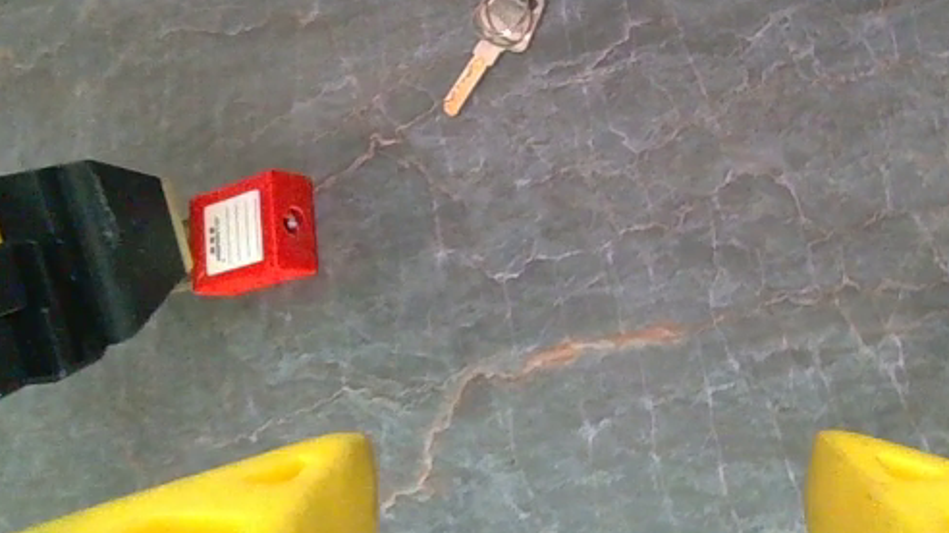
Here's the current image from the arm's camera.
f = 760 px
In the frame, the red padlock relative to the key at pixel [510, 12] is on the left.
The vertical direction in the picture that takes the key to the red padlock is down.
